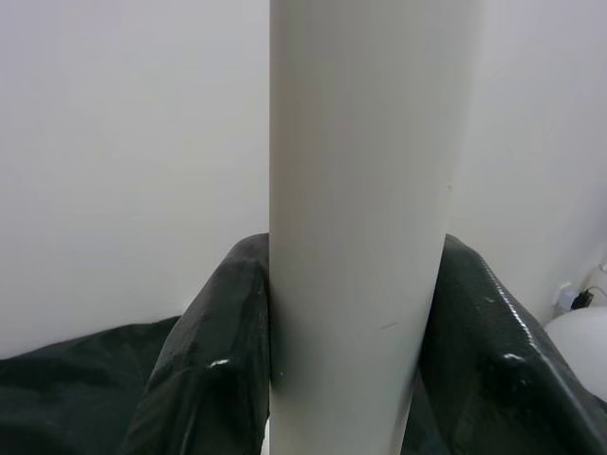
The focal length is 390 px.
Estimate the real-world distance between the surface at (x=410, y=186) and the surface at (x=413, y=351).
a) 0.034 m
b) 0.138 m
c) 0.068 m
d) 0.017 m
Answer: a
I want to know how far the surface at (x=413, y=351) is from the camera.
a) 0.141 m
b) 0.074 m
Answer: b
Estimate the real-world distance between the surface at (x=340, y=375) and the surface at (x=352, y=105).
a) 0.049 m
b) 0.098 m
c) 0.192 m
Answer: a
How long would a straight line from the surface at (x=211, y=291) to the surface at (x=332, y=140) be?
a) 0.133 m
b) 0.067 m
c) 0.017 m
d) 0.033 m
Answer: d
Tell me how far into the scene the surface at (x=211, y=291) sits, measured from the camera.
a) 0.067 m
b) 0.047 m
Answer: a
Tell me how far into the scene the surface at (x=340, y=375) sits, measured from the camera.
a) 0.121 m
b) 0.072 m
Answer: b
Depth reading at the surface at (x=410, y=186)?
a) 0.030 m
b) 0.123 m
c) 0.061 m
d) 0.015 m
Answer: c
